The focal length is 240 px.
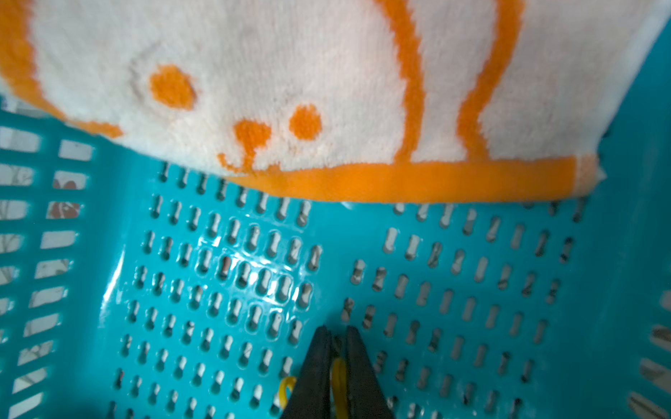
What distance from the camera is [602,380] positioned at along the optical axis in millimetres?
84

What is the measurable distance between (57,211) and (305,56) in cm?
10.3

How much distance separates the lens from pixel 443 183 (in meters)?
0.086

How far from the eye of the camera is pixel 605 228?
0.291ft

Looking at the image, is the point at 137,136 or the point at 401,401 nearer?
the point at 137,136

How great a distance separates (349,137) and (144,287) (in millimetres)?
108

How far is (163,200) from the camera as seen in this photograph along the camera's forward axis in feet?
0.340

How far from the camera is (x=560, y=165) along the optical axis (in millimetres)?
82

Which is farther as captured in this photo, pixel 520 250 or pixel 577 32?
pixel 520 250

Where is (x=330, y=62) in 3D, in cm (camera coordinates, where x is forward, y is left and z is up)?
(6.2, 0.1, 3.6)

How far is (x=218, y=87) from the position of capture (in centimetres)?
6.2

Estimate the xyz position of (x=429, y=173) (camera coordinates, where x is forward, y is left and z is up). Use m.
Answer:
(0.086, -0.034, 0.012)

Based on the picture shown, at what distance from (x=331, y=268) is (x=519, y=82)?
0.282 ft

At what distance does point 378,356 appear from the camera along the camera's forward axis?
101 mm

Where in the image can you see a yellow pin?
(339,378)

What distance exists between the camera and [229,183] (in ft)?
0.327

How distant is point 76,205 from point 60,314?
4.2cm
